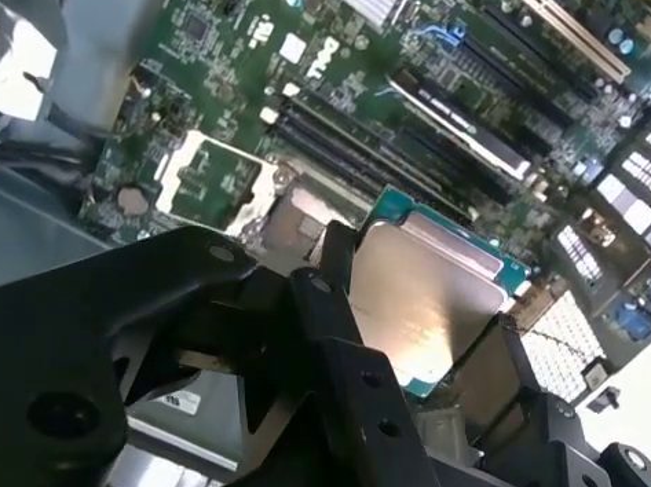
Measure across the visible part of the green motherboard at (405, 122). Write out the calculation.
Actual span ≈ 33.4 cm
Edge pixels: (119, 122), (633, 122)
Span in pixels = 633 − 119 = 514 px
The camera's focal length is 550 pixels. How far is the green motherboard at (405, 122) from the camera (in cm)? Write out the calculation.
Distance from the camera = focal length × actual span ÷ span in pixels = 550 × 33.4 ÷ 514 = 35.7 cm
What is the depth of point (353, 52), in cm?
33.0
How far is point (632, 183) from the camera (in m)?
0.335
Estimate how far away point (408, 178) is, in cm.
36.7
